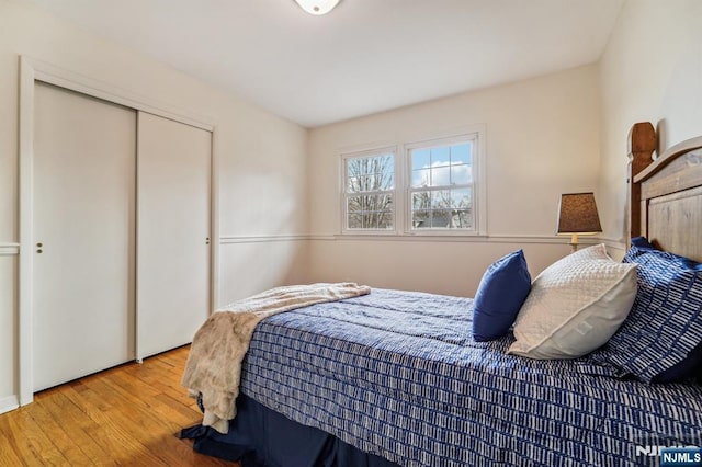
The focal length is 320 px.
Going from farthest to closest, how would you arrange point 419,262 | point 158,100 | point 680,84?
1. point 419,262
2. point 158,100
3. point 680,84

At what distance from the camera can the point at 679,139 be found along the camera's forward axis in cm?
138

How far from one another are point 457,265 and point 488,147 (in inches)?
49.2

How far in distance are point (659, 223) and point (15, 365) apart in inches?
142

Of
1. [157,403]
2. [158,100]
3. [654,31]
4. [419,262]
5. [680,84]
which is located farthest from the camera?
[419,262]

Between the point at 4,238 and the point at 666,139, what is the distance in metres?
3.68

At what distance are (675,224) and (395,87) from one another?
2.57 m

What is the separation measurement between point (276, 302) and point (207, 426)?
28.4 inches

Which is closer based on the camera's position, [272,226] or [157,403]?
[157,403]

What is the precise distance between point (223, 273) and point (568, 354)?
3.06m

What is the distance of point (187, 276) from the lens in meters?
3.03

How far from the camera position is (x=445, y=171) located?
141 inches

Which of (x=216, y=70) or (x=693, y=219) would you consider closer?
(x=693, y=219)

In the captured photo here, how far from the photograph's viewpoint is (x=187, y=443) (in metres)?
1.65

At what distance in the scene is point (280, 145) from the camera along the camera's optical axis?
13.3 ft

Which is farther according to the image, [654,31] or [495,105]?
[495,105]

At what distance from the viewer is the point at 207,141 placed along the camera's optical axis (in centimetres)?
320

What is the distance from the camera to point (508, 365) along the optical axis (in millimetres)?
1067

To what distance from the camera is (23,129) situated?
2031 mm

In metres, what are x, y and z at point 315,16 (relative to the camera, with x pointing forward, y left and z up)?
(2.20, 0.24, 1.48)

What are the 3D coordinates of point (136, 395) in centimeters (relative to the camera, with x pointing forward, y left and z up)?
(212, 141, -107)

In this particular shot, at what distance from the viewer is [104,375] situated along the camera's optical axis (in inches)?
95.1

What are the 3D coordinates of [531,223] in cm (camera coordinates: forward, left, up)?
(307, -172, 10)
